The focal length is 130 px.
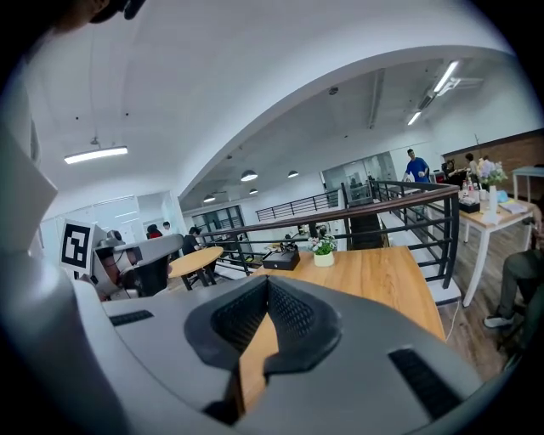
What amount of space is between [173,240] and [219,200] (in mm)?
6331

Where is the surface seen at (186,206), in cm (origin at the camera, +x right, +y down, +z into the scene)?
(-389.6, -34.3, 549.3)

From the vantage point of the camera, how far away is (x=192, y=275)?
2335mm

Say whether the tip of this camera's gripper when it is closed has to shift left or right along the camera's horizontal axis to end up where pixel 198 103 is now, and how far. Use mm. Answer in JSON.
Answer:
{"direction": "left", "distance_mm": 1333}

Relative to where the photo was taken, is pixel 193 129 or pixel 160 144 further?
pixel 160 144

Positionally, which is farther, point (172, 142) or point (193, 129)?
point (172, 142)

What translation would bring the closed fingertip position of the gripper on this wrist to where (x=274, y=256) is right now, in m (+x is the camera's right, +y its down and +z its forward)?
(0.054, 0.261, 0.820)

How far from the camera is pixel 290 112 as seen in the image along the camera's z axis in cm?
311.1

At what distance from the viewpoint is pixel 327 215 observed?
3.553 ft

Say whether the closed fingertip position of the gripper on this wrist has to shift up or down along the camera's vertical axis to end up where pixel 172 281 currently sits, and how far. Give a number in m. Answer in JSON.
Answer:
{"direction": "down", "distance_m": 1.786}

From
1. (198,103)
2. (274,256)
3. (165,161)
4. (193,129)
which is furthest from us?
(165,161)

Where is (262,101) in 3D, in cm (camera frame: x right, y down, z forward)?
(-6.8, -121.6, 112.1)

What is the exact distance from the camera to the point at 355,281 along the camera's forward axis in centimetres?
50.3

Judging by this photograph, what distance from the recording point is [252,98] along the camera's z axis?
1182 millimetres

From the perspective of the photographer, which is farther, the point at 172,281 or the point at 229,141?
the point at 172,281

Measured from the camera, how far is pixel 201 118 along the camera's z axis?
1.863 m

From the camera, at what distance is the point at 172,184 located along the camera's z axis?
3.037 metres

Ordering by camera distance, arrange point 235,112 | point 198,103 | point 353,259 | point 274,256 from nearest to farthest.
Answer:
point 353,259 < point 274,256 < point 235,112 < point 198,103

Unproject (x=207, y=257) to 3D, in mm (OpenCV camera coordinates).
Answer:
(-835, 603, 1617)

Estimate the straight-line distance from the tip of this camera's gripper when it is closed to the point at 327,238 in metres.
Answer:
0.741

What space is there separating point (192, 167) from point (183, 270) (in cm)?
197.9

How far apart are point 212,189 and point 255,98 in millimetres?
5830

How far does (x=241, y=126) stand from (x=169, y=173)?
2.961 meters

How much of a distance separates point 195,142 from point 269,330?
289.6cm

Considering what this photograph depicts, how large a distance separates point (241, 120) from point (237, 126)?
9.5cm

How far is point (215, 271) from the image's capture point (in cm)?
262.4

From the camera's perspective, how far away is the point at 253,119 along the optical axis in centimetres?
122.7
